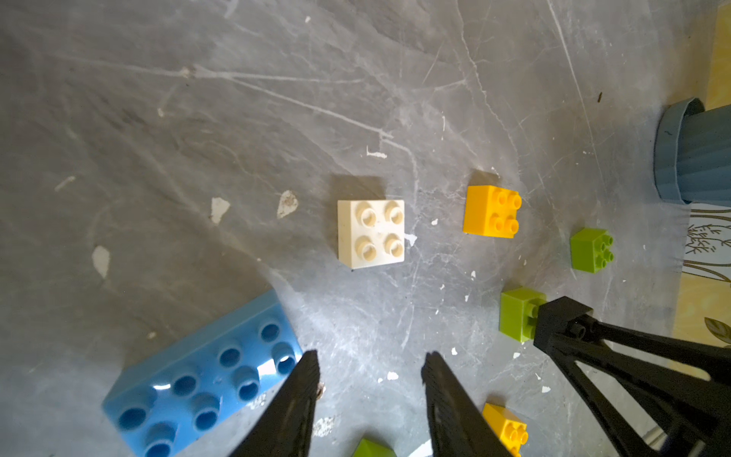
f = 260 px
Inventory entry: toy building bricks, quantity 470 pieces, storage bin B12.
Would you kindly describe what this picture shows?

The picture shows several coloured toy building bricks scattered on a grey, marbled surface, with black gripper parts reaching in from the lower edge and the right.

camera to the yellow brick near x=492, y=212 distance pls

17.0 cm

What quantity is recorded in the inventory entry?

470 pieces

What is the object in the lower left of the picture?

It is a long blue toy building brick with studs on its top.

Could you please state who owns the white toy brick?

The owner of the white brick cannot be determined from the photograph.

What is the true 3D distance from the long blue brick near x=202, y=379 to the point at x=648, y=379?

21.5 cm

